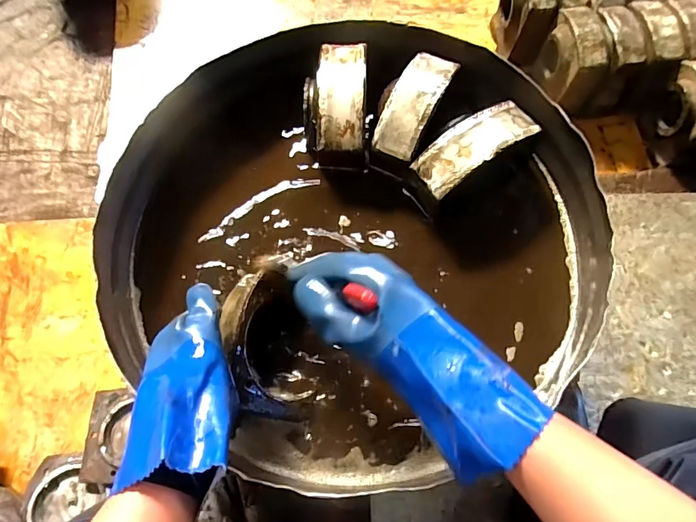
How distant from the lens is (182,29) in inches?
47.74

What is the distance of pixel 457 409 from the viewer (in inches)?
12.56

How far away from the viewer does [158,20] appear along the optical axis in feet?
3.955

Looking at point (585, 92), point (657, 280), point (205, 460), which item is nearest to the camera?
point (205, 460)

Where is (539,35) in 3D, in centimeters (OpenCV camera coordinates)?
(43.4, -51.2, 102.2)

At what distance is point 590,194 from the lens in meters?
0.529

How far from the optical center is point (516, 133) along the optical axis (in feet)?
1.787

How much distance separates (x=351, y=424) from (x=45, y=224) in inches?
33.16

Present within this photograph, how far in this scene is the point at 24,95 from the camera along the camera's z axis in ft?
3.674

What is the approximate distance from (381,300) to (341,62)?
0.374m

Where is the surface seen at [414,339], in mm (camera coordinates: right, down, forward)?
(51, 60, 345)

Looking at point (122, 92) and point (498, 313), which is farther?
point (122, 92)

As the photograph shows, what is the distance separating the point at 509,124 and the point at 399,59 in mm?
183

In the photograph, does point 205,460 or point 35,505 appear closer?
point 205,460

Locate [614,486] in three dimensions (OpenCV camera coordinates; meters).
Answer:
(0.162, 0.137, 0.275)

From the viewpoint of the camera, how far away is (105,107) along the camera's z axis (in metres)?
1.092

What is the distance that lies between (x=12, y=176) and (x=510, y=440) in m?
1.200

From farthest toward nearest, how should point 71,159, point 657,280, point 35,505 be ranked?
point 71,159, point 657,280, point 35,505

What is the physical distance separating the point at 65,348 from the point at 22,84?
28.30 inches

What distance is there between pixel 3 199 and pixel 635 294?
134.3cm

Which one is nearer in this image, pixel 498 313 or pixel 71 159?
pixel 498 313

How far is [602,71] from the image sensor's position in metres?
0.911

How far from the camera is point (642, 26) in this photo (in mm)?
913
